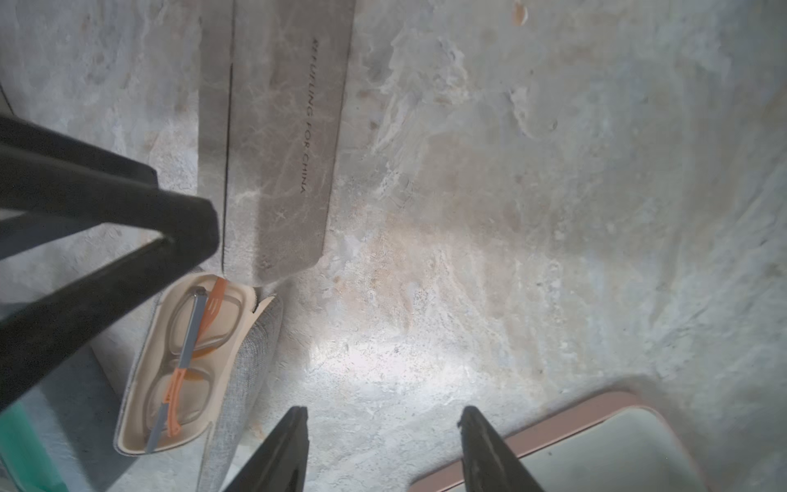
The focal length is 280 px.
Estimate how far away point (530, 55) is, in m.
0.140
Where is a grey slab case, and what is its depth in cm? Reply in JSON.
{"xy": [266, 165], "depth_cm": 12.0}
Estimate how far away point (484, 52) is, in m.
0.146
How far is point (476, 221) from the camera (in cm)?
16.0
